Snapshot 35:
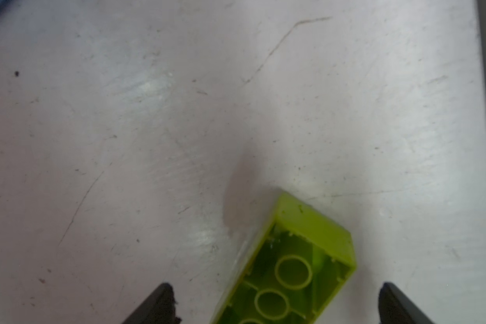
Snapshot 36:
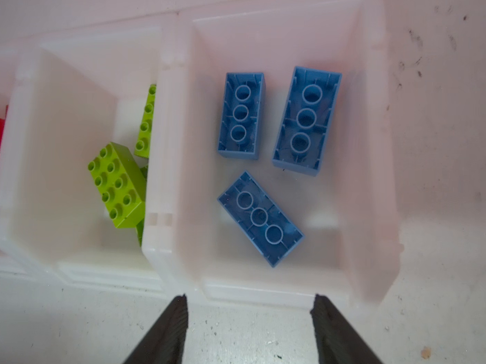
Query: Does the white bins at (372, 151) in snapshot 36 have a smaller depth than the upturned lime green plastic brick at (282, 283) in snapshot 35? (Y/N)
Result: N
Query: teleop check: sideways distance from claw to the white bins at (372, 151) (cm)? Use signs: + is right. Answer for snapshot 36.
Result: +6.3
